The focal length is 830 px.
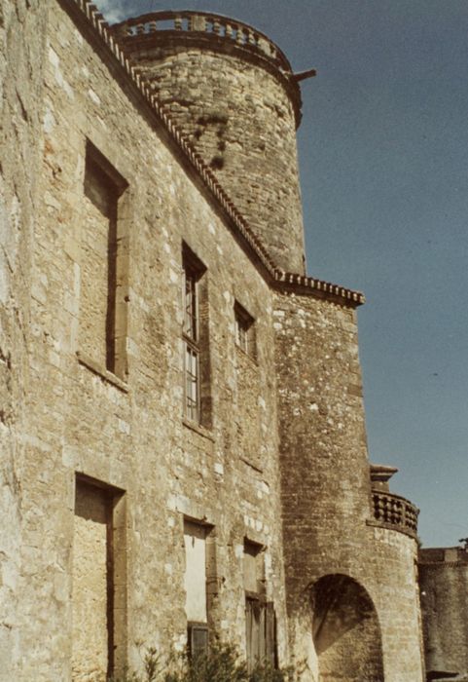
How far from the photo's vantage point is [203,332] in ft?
35.9

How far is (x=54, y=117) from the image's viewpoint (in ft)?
25.1

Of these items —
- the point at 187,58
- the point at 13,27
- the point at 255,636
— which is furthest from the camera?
the point at 187,58

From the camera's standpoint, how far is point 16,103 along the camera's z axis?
340cm

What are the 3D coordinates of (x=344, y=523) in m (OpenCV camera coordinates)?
(1.73, 2.85, 12.95)

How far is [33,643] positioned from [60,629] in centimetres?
39

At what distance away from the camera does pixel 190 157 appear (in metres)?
10.9

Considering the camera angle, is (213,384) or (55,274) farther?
(213,384)

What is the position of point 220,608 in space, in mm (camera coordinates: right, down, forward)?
(-162, 3175, 9852)

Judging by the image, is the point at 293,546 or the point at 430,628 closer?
the point at 293,546

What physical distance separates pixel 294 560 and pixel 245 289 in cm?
420

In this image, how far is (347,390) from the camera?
1403 centimetres

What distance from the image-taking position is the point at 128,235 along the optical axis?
29.2 feet

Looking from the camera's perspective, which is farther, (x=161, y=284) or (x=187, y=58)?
(x=187, y=58)

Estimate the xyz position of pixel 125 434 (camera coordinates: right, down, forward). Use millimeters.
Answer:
(-1069, 911, 8125)

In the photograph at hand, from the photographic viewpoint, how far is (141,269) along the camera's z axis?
908 cm

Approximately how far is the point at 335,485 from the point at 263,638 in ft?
9.20

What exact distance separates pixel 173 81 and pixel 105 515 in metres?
10.8

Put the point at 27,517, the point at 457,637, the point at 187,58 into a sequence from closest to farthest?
the point at 27,517 → the point at 187,58 → the point at 457,637

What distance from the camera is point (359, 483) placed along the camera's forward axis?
1339cm

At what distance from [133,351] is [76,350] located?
1233 mm

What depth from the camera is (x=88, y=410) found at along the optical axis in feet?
24.6

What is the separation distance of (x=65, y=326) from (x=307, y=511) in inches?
268
